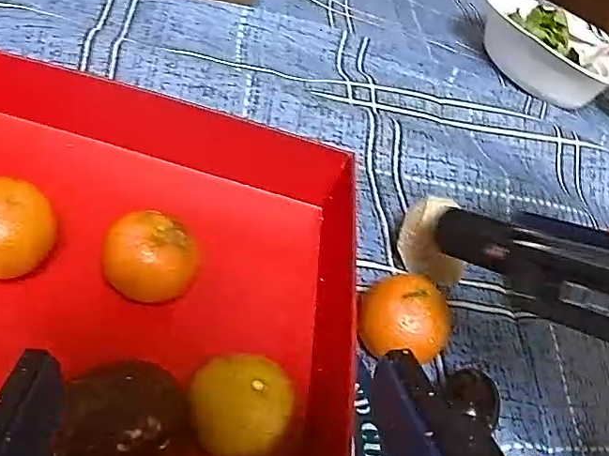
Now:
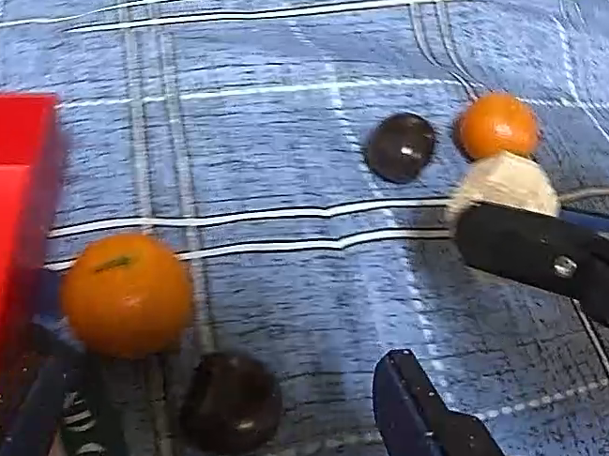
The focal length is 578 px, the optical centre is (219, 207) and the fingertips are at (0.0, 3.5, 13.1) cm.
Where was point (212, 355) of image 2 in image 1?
[458, 374]
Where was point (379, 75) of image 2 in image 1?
[537, 195]
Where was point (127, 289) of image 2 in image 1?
[424, 315]
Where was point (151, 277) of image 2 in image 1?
[438, 310]
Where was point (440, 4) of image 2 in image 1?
[578, 148]
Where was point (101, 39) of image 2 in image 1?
[349, 111]
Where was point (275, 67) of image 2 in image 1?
[471, 171]
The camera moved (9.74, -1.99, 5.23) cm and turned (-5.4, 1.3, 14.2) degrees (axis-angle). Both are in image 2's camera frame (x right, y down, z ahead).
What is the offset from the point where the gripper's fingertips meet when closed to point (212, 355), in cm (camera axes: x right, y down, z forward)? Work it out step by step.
In image 1: (458, 374)
Lens distortion: too large to triangulate
Depth by eye ≈ 14.7 cm
Right of the camera = (x - centre x) × depth / focal length = (212 - 219) × 14.7 / 578 = -0.2 cm
Down from the camera = (y - centre y) × depth / focal length = (355 - 207) × 14.7 / 578 = 3.8 cm
Offset = (right, down, depth) - fingertips = (-0.2, 3.8, 14.7) - (0.0, 3.5, 13.1) = (-0.2, 0.3, 1.6) cm
Between the fingers? maybe
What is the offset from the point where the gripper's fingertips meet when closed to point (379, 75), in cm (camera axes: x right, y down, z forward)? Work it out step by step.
In image 1: (537, 195)
Lens distortion: too large to triangulate
Depth by eye ≈ 25.2 cm
Right of the camera ≈ 7.3 cm
Down from the camera ≈ -6.0 cm
Offset = (right, down, depth) - fingertips = (7.3, -6.0, 25.2) - (0.0, 3.5, 13.1) = (7.3, -9.5, 12.1) cm
Between the fingers? no
